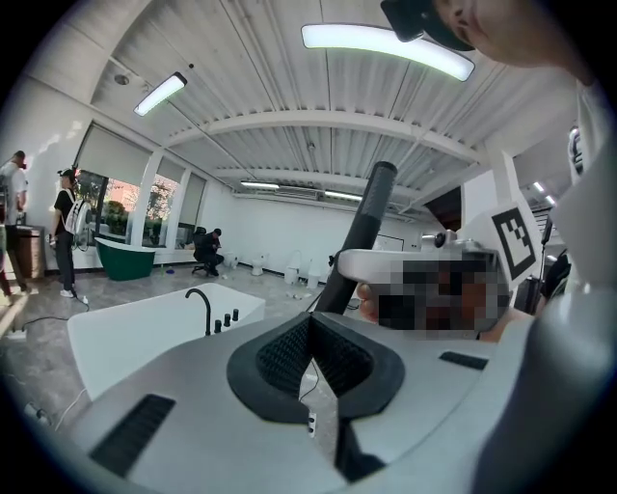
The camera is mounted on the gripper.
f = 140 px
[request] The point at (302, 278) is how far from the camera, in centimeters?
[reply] The point at (302, 278) sits about 472.5 cm away.
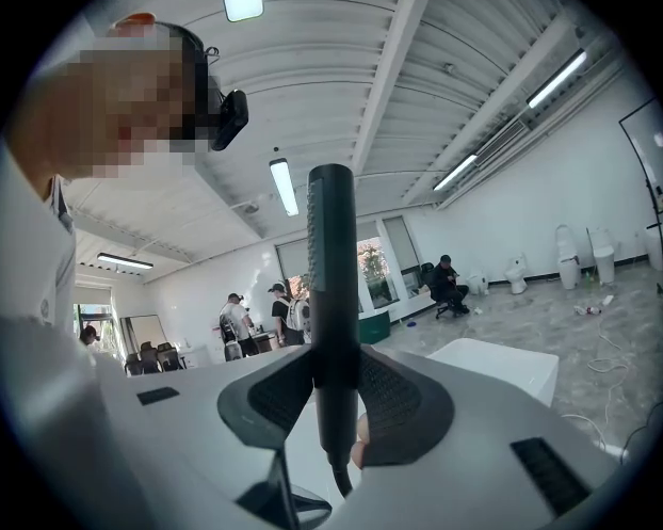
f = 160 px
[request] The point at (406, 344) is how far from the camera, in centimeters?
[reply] The point at (406, 344) sits about 235.5 cm away.
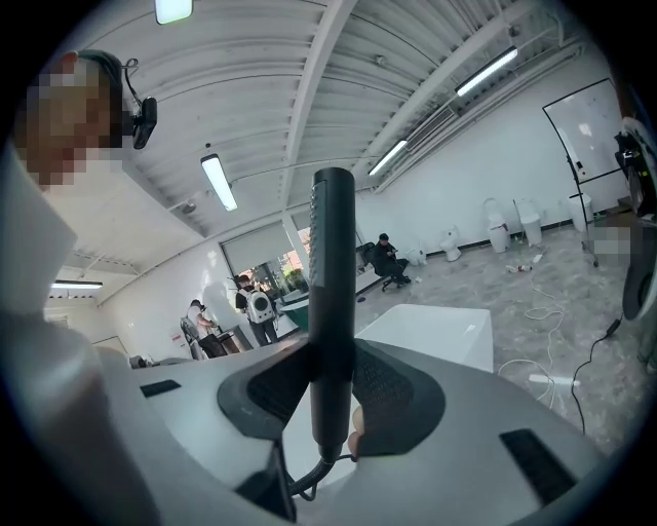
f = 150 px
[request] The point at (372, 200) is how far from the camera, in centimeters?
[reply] The point at (372, 200) sits about 458.6 cm away.
